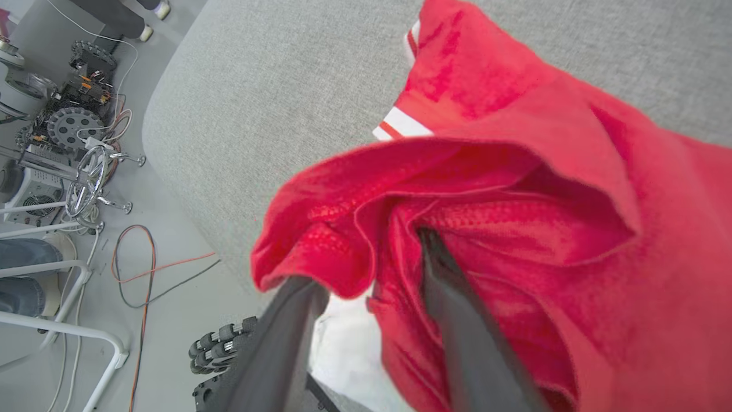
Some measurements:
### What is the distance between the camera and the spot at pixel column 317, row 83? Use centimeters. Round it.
20

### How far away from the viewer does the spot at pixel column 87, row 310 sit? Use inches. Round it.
43

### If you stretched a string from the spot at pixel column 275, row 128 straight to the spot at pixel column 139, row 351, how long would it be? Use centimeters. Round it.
108

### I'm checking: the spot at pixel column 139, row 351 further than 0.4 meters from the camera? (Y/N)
Y

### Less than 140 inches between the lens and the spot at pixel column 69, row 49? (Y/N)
Y

